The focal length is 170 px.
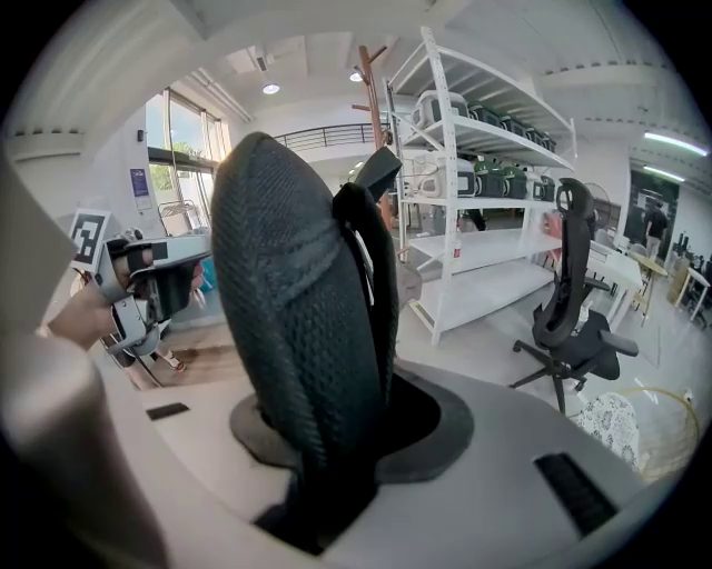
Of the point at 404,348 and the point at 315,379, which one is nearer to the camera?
the point at 315,379

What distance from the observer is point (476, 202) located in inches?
28.66

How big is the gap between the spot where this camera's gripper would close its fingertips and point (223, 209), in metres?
0.11

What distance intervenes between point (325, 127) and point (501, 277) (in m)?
6.80

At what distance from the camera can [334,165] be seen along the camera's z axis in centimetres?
566.1

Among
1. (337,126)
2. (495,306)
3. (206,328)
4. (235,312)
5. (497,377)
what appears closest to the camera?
(235,312)

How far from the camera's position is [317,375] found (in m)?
0.07

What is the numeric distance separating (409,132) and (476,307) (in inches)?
57.83

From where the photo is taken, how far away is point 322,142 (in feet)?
16.32

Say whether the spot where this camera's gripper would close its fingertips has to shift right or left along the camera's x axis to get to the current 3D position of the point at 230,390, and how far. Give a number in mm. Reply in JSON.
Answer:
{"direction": "left", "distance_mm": 899}

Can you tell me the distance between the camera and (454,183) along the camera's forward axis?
0.67 meters

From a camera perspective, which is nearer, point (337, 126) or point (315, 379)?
point (315, 379)

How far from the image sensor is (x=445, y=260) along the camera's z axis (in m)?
0.86

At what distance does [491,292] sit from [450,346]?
69.7 centimetres

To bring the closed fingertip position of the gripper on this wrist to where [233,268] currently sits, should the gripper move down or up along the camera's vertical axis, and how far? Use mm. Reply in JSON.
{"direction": "up", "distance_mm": 58}

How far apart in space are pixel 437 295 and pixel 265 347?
161.6cm

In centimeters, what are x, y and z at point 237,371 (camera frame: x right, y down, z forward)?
(-92.4, 71.4, 105.0)

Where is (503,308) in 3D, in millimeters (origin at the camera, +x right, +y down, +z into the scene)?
(1431, 275, 1316)

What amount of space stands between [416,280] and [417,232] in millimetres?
2548

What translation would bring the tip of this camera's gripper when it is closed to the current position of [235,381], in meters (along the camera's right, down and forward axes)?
(-0.893, 0.704, 0.868)

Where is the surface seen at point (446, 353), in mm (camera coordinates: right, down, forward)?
(653, 535, 1072)

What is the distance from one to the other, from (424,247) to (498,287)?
0.96m

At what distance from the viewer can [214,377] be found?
3.242ft

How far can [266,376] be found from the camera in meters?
0.06

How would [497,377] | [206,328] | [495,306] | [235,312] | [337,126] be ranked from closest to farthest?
1. [235,312]
2. [497,377]
3. [495,306]
4. [206,328]
5. [337,126]

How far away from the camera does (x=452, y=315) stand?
1184 mm

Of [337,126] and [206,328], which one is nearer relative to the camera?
[206,328]
